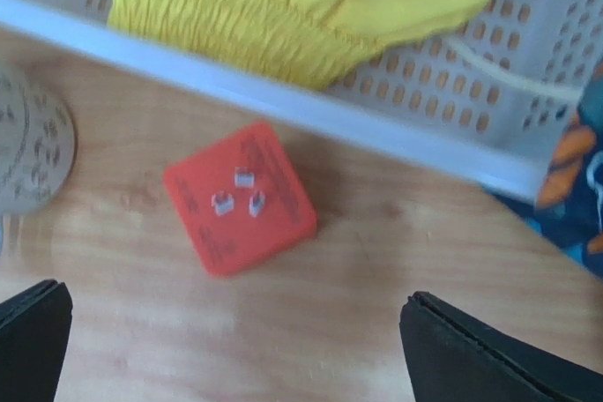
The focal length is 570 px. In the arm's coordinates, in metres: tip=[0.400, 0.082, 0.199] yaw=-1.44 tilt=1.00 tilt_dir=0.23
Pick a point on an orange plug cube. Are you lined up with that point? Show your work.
Orange plug cube: at (244, 207)
Spot straight below the gripper: (290, 307)
Gap right in the picture ≈ -0.016 m
Gap up in the picture ≈ 0.048 m
Picture right, in the arm's axes = (cos(yaw), sin(yaw)) = (cos(-1.44), sin(-1.44)) = (0.130, -0.991)
Picture up, in the arm's axes = (-sin(yaw), cos(yaw)) = (0.991, 0.130)
Move = gap right × picture right + gap up × picture up = -0.016 × (0.130, -0.991) + 0.048 × (0.991, 0.130) = (0.045, 0.022) m
New position = tip + move = (0.400, 0.082) + (0.045, 0.022) = (0.445, 0.104) m
Distance to move = √(0.045² + 0.022²) = 0.050 m
Lined up (within 0.02 m)? 0.050 ≥ 0.02, so no
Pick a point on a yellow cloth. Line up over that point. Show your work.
Yellow cloth: at (287, 0)
Spot straight below the gripper: (290, 307)
Gap right in the picture ≈ 0.009 m
Gap up in the picture ≈ 0.142 m
Picture right, in the arm's axes = (cos(yaw), sin(yaw)) = (cos(-1.44), sin(-1.44)) = (0.130, -0.991)
Picture up, in the arm's axes = (-sin(yaw), cos(yaw)) = (0.991, 0.130)
Move = gap right × picture right + gap up × picture up = 0.009 × (0.130, -0.991) + 0.142 × (0.991, 0.130) = (0.142, 0.010) m
New position = tip + move = (0.400, 0.082) + (0.142, 0.010) = (0.542, 0.092) m
Distance to move = √(0.142² + 0.010²) = 0.142 m
Already lined up (within 0.02 m)? 0.142 ≥ 0.02, so no
